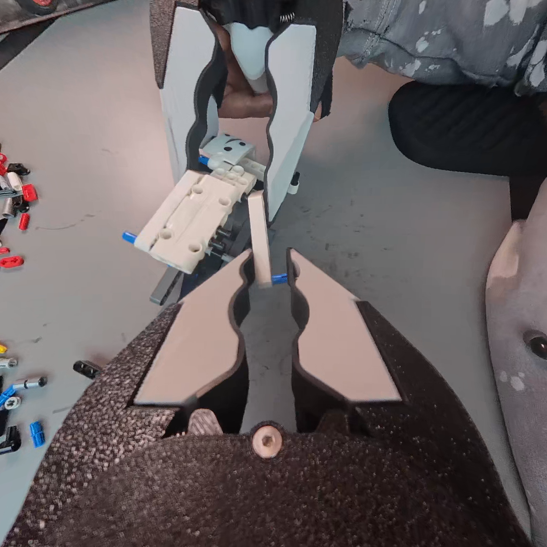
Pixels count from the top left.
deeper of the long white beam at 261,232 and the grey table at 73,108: the grey table
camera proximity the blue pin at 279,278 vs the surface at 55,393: the blue pin at 279,278
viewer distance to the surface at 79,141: 0.264 meters
